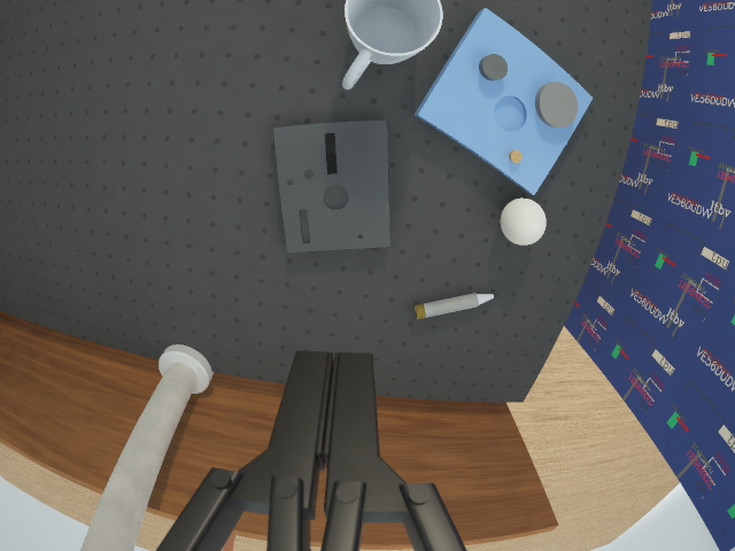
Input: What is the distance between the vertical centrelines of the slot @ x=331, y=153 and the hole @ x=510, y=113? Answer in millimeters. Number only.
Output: 205
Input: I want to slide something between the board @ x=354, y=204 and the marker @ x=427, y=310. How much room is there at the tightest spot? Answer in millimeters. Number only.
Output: 93
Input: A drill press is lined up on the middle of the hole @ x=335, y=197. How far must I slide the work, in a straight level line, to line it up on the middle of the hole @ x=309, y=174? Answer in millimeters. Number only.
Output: 40
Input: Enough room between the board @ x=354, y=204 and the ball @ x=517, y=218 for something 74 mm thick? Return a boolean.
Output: True
